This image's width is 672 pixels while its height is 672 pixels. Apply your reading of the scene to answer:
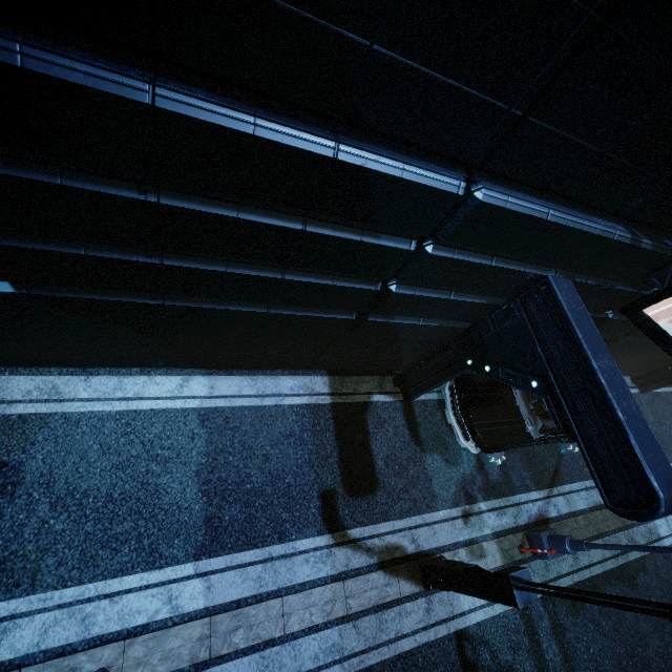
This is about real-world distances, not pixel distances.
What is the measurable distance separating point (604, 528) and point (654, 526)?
2.59m

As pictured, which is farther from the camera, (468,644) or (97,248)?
(468,644)

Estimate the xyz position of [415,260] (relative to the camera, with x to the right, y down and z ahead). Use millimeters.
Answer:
(1139, -1079, 4828)

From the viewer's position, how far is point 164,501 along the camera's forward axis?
20.4 ft

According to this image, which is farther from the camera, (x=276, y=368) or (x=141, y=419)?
(x=276, y=368)

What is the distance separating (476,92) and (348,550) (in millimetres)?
7870

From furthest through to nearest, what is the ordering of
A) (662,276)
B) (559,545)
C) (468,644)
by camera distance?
(559,545) > (468,644) > (662,276)

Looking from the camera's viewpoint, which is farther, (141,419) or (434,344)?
(434,344)

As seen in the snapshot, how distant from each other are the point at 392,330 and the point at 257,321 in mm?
2647

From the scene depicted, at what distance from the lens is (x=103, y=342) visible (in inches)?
233

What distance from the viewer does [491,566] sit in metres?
8.11

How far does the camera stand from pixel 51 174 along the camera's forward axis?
2918mm

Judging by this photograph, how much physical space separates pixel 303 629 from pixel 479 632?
4030mm

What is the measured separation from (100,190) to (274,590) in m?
6.96

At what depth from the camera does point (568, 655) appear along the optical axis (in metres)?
7.86

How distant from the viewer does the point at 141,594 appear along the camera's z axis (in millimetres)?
5535

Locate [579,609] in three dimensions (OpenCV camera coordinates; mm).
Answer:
(6161, 6932, 8516)

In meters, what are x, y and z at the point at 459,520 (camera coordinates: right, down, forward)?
(3.07, 4.58, 8.35)

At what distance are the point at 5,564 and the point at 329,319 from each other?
245 inches

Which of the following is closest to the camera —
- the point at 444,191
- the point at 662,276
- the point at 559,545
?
the point at 444,191

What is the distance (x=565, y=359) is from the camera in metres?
5.25

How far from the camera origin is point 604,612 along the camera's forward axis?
8750mm

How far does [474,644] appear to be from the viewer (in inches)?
283
